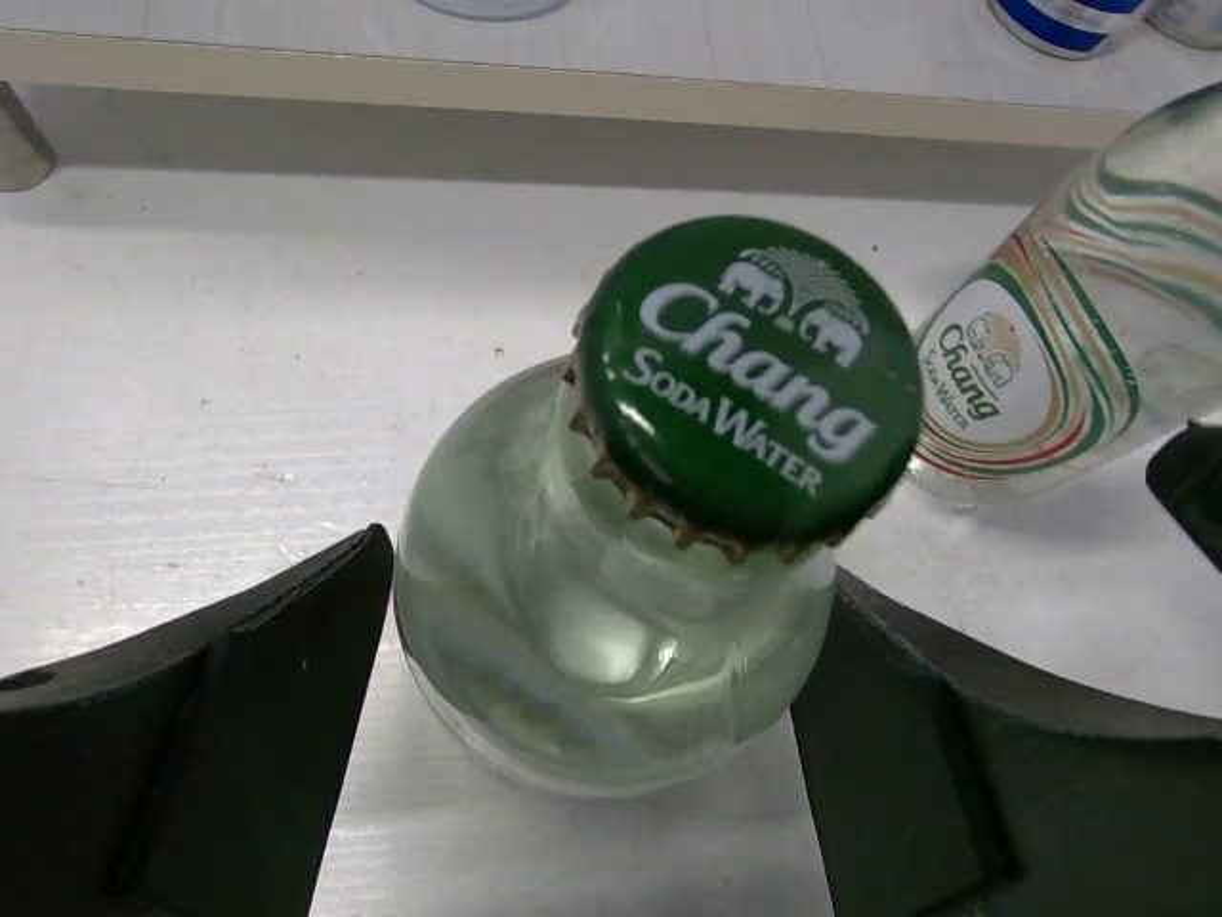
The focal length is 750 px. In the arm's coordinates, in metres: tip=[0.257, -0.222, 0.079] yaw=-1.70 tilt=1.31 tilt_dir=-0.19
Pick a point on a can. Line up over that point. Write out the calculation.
Can: at (1075, 29)
Spot straight below the gripper: (578, 552)
Offset right in the image ≈ 0.149 m
Offset up in the image ≈ 0.177 m
Image right, in the arm's axes = (cos(yaw), sin(yaw)) = (cos(-1.70), sin(-1.70)) = (-0.129, -0.992)
Image up, in the arm's axes = (-sin(yaw), cos(yaw)) = (0.992, -0.129)
Move = offset right × image right + offset up × image up = 0.149 × (-0.129, -0.992) + 0.177 × (0.992, -0.129) = (0.156, -0.171) m
Goal = tip + move = (0.257, -0.222) + (0.156, -0.171) = (0.413, -0.393) m
Length of the move = √(0.156² + (-0.171)²) = 0.231 m
Lined up before moving (within 0.02 m)? 0.231 ≥ 0.02, so no
